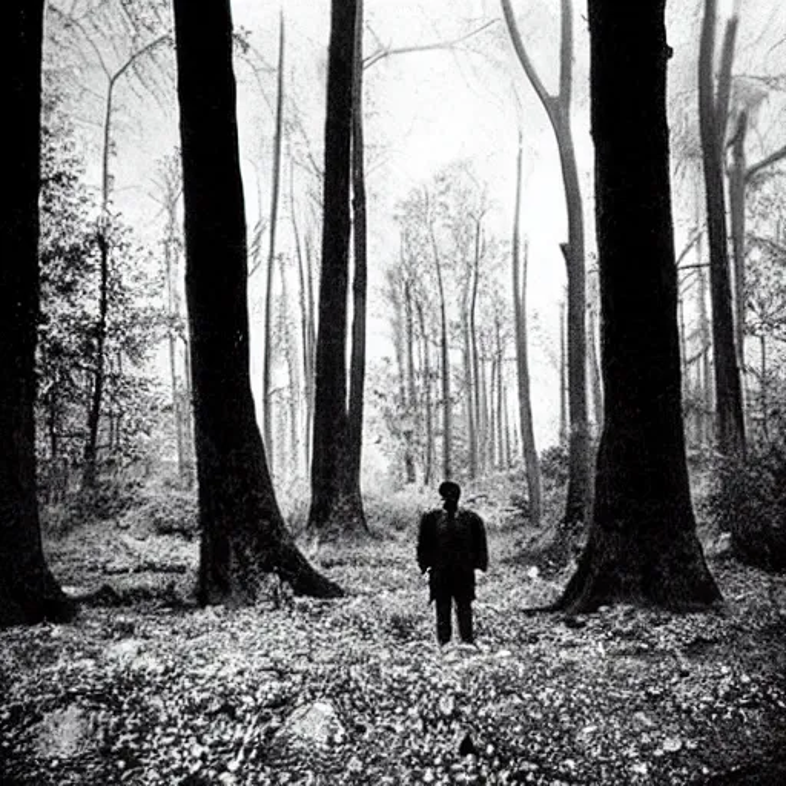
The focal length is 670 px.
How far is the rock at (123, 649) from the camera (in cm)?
491.8
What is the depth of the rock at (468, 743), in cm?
395.7
